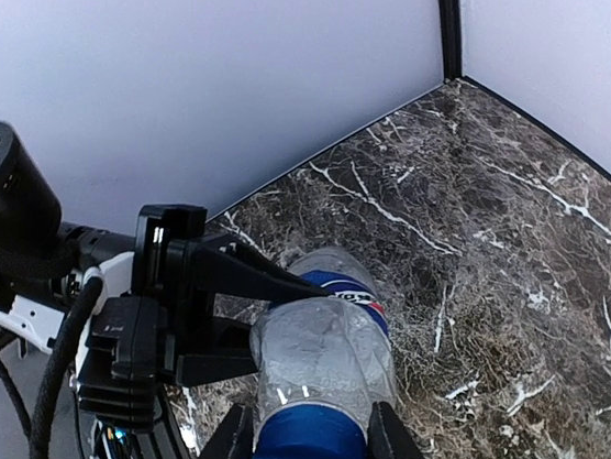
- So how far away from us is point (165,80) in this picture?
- 18.2 inches
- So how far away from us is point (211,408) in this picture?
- 16.6 inches
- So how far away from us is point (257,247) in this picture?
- 21.6 inches
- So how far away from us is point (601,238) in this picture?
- 15.7 inches
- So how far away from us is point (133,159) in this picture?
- 20.2 inches
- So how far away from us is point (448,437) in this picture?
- 13.2 inches
